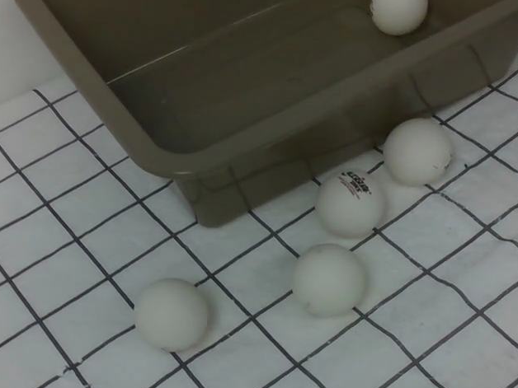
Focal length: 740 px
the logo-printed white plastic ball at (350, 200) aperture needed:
0.04m
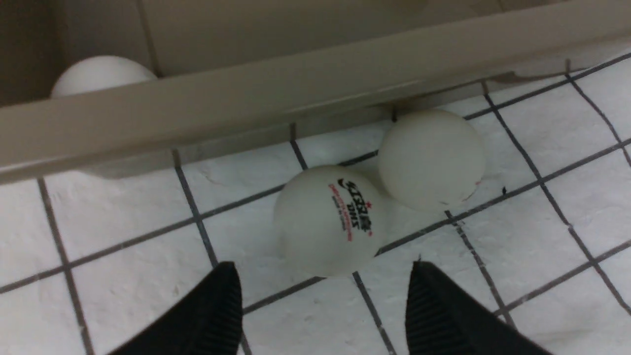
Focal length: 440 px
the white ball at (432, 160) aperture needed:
0.04m
